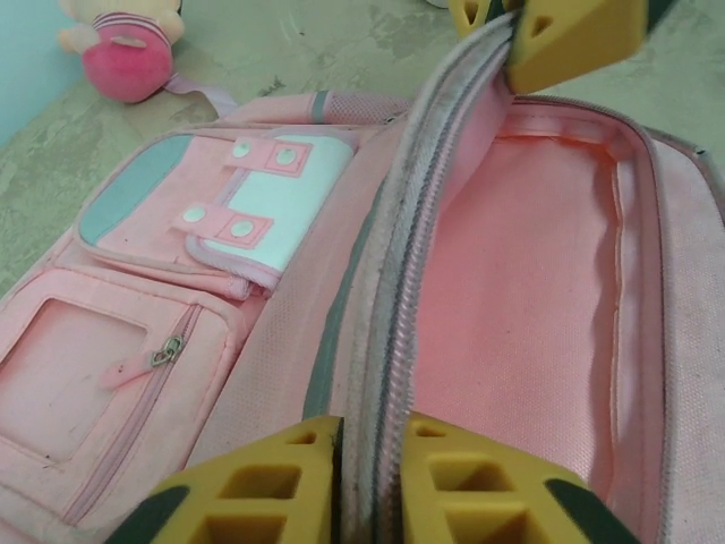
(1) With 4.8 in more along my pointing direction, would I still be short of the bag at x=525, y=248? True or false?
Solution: False.
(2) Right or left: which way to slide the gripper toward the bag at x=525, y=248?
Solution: Right, I think.
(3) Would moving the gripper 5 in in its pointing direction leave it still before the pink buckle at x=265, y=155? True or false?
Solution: True.
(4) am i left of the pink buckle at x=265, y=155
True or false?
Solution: False.
